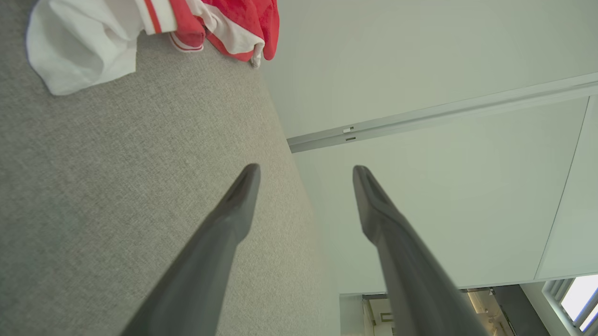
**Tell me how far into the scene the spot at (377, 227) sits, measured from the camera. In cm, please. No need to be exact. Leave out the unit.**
8

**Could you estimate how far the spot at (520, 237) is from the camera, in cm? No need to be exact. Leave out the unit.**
97

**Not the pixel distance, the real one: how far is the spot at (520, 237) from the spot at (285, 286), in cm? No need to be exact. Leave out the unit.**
117

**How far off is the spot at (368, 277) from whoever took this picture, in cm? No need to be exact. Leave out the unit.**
126

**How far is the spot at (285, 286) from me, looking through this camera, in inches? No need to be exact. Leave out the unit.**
13

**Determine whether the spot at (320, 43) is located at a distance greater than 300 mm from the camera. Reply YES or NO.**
YES.

